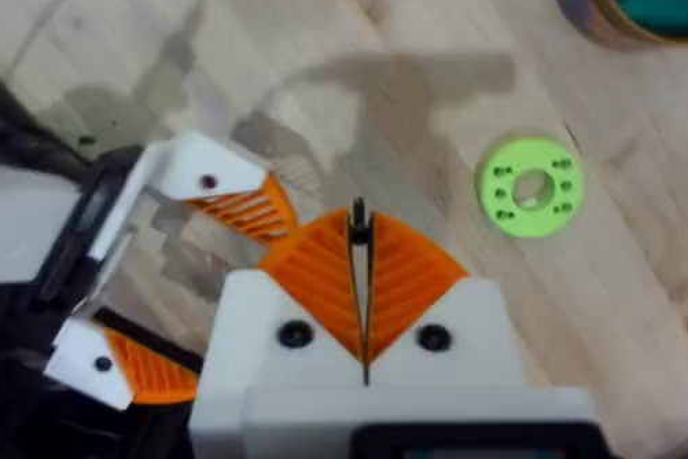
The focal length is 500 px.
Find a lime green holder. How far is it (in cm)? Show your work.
Position in the image: (533, 217)
Edges: (475, 187), (582, 187)
Size in the image = 582 - 475 = 107 px
Real size ≈ 9.3 cm
Depth = focal length · real size / size in the image = 500 · 9.3 / 107 = 43.5 cm
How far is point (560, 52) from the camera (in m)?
0.429
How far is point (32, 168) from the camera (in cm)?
26.3
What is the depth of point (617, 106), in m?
0.440
